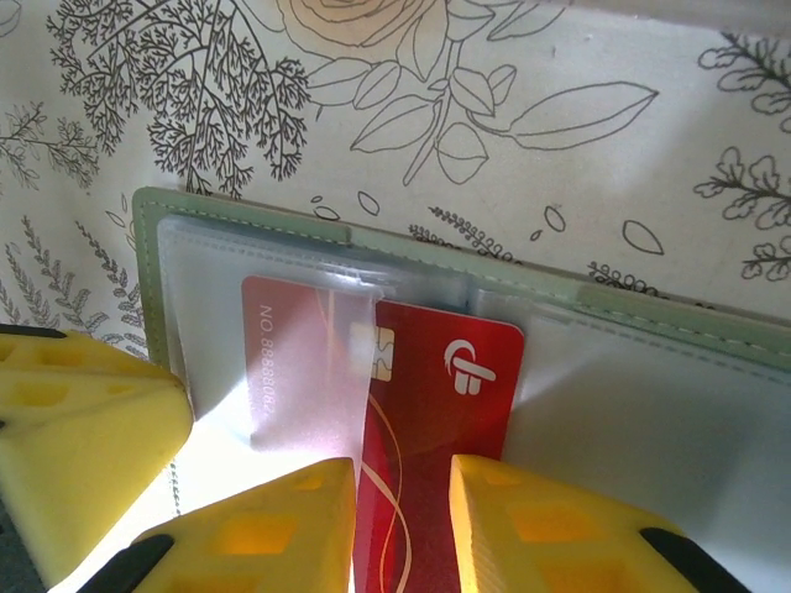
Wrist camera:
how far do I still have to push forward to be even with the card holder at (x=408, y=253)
Approx. 0.6 in.

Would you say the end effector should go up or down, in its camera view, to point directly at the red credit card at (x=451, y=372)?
Up.

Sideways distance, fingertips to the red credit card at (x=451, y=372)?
Right 0.3 in.

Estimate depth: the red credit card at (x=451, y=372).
Approx. 3.4 in.

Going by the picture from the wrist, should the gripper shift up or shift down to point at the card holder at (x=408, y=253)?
Up.

